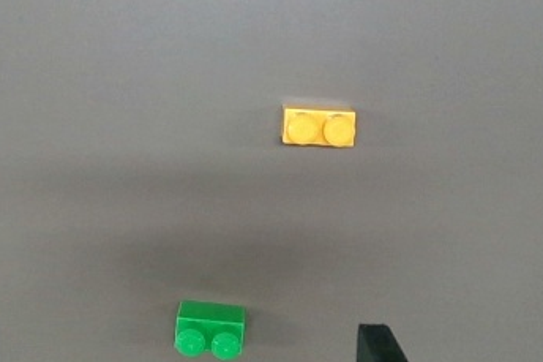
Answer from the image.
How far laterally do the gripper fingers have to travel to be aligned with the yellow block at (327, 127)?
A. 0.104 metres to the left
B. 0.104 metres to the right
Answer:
B
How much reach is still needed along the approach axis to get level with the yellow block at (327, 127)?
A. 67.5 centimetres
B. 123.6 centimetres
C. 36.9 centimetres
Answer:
C
